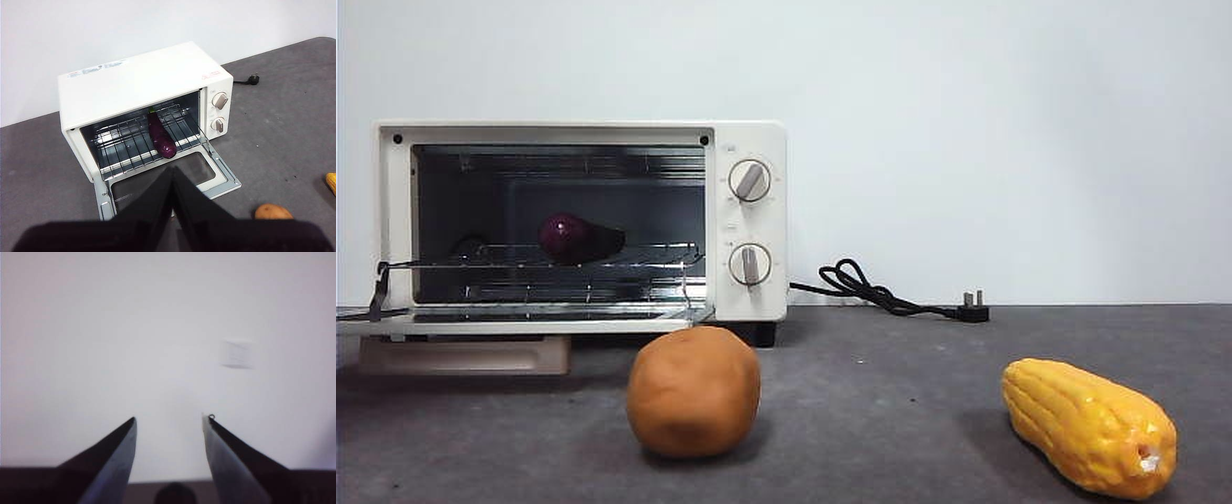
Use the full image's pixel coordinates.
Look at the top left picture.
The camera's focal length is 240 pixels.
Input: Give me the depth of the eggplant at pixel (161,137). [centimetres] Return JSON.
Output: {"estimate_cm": 51.7}
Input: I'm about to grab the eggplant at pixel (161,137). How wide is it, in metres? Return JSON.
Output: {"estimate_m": 0.040}
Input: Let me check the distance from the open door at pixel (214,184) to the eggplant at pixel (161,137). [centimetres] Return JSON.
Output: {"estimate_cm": 15.1}
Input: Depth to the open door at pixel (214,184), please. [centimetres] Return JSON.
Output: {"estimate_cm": 50.5}
